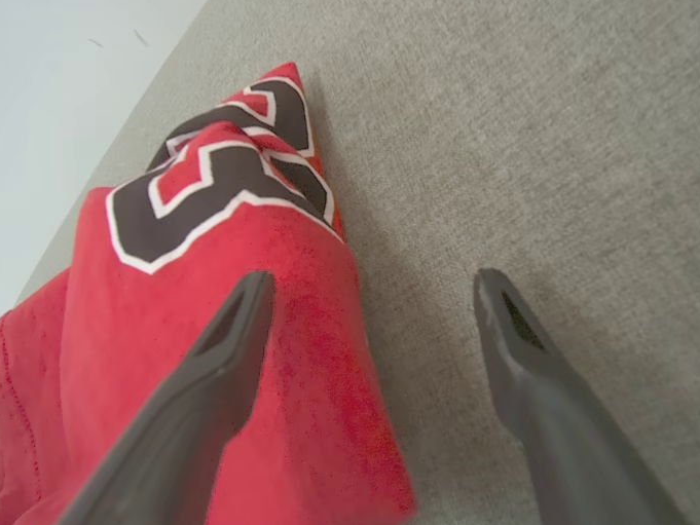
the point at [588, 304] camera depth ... 0.096 m
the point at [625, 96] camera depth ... 0.102 m
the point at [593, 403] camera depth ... 0.072 m
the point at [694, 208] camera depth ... 0.086 m
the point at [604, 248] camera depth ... 0.096 m
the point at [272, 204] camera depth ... 0.137 m
